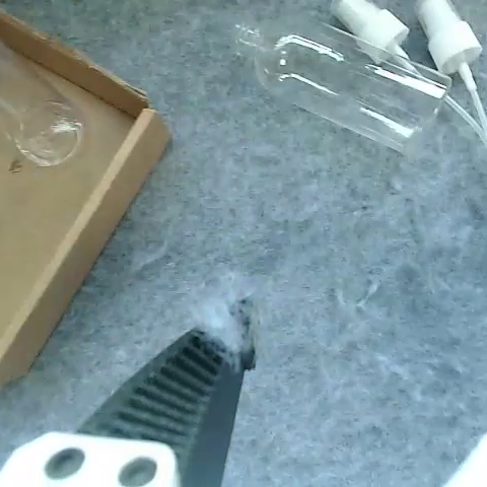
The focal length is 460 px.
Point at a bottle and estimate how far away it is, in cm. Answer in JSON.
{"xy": [316, 66], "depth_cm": 25.8}
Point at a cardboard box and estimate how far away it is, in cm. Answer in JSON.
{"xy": [31, 228], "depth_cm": 25.3}
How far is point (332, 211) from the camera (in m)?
0.25
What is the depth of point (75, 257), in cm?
21.9
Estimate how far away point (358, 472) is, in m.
0.23
